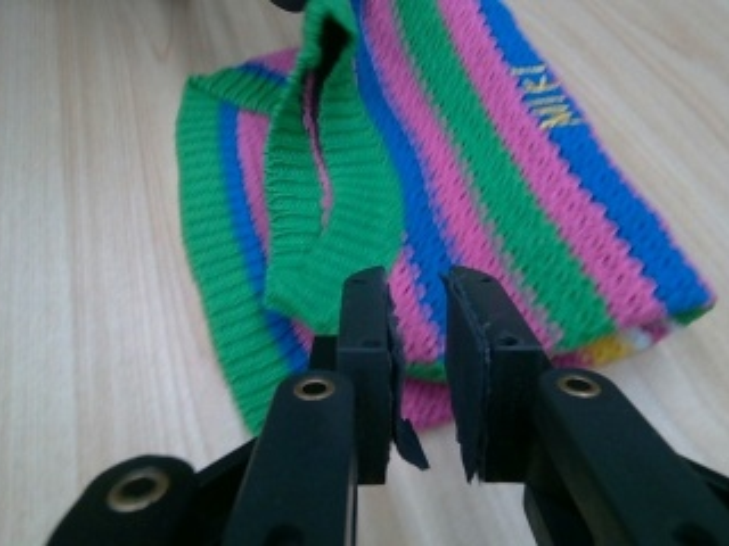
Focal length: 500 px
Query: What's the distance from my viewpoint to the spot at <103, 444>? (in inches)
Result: It's about 5 in away.
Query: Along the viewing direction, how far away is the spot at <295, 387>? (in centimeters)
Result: About 7 cm.
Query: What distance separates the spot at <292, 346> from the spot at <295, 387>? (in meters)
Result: About 0.08 m apart.
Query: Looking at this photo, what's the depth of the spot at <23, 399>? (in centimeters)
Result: The depth is 14 cm.
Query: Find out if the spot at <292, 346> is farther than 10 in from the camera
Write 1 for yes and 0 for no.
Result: 0
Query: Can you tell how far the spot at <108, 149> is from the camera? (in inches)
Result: It's roughly 8 in from the lens.
